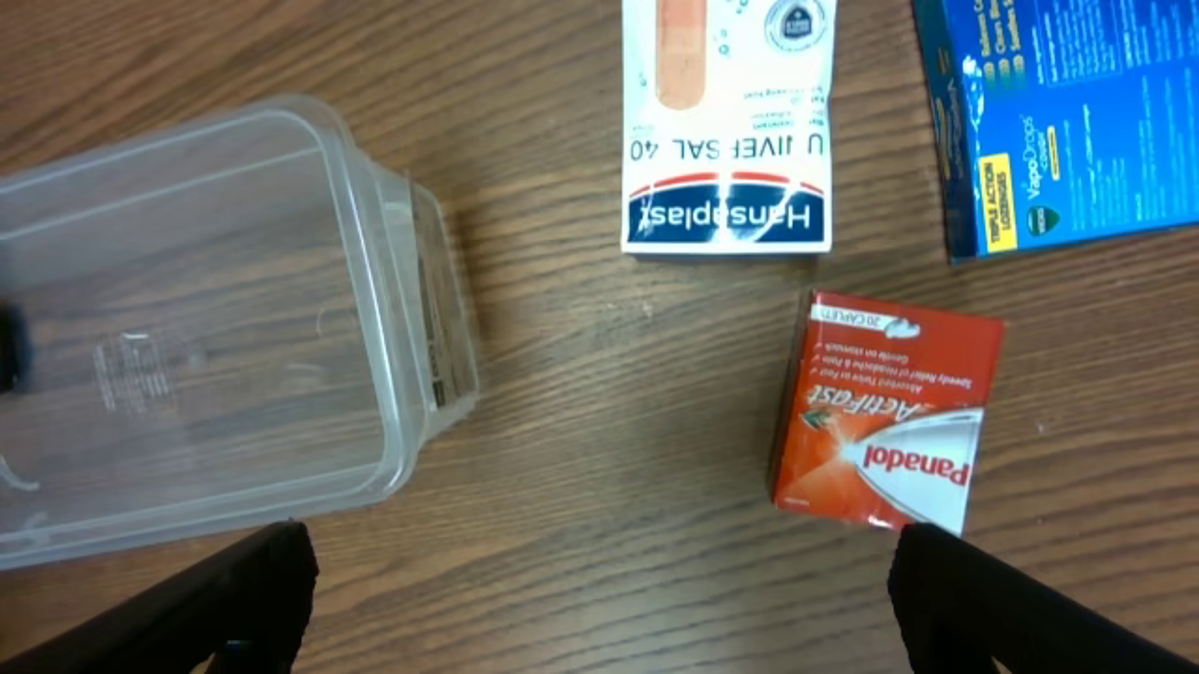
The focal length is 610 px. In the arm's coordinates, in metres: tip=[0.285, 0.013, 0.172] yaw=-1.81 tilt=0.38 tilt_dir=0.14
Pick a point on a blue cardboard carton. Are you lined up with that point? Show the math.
Blue cardboard carton: at (1063, 94)
Spot straight below the gripper: (654, 383)
Gap right in the image ≈ 0.144 m
Gap up in the image ≈ 0.113 m
Image right, in the arm's axes = (cos(yaw), sin(yaw)) = (cos(-1.81), sin(-1.81)) = (-0.237, -0.972)
Image up, in the arm's axes = (-sin(yaw), cos(yaw)) = (0.972, -0.237)
Move = gap right × image right + gap up × image up = 0.144 × (-0.237, -0.972) + 0.113 × (0.972, -0.237) = (0.076, -0.167) m
Target = tip + move = (0.285, 0.013) + (0.076, -0.167) = (0.361, -0.154) m
Length of the move = √(0.076² + (-0.167)²) = 0.183 m
Lined up (within 0.02 m)? 0.183 ≥ 0.02, so no
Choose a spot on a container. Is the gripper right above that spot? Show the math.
Container: at (231, 283)
Spot straight below the gripper: (654, 383)
Gap right in the image ≈ -0.218 m
Gap up in the image ≈ 0.044 m
Image right, in the arm's axes = (cos(yaw), sin(yaw)) = (cos(-1.81), sin(-1.81)) = (-0.237, -0.972)
Image up, in the arm's axes = (-sin(yaw), cos(yaw)) = (0.972, -0.237)
Move = gap right × image right + gap up × image up = -0.218 × (-0.237, -0.972) + 0.044 × (0.972, -0.237) = (0.094, 0.201) m
Target = tip + move = (0.285, 0.013) + (0.094, 0.201) = (0.379, 0.214) m
Length of the move = √(0.094² + 0.201²) = 0.222 m
Lined up (within 0.02 m)? 0.222 ≥ 0.02, so no
